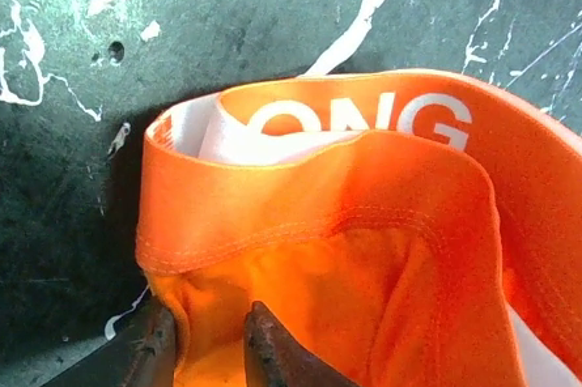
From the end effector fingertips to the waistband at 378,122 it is 2.6 in.
